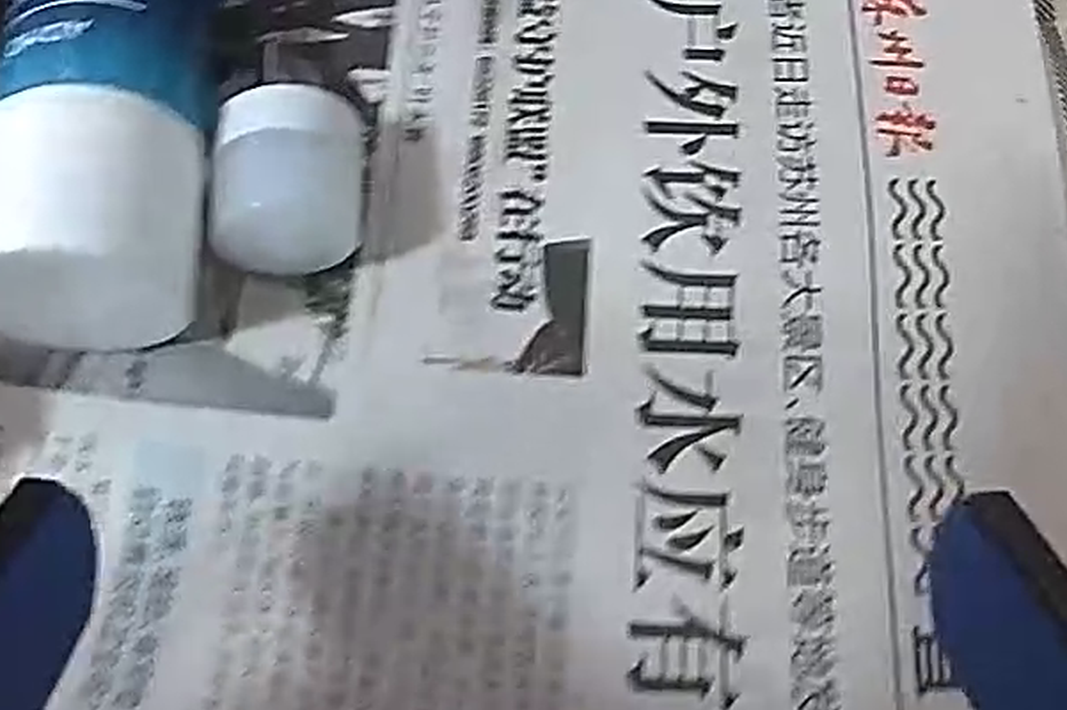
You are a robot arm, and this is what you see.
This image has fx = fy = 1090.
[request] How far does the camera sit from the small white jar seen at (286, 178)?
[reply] The small white jar seen at (286, 178) is at a depth of 15.7 cm.
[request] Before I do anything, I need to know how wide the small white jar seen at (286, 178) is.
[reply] The real width of the small white jar seen at (286, 178) is roughly 2.3 cm.
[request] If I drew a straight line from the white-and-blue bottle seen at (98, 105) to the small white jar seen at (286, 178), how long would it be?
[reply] The real-world distance between the white-and-blue bottle seen at (98, 105) and the small white jar seen at (286, 178) is approximately 2.9 cm.
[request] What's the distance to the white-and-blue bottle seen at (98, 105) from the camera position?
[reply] The white-and-blue bottle seen at (98, 105) appears at a camera distance of 14.5 cm.
